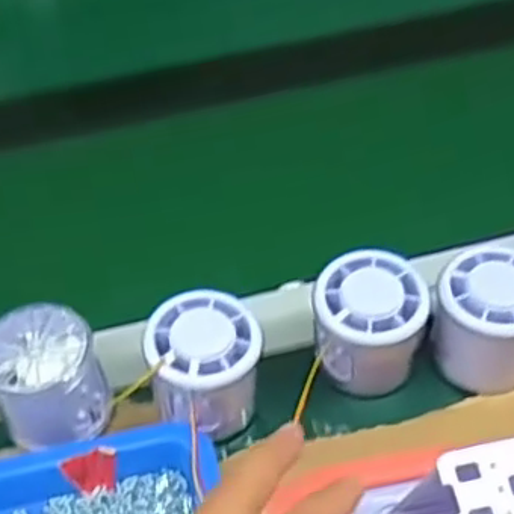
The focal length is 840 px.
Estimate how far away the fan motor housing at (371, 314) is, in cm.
44.3
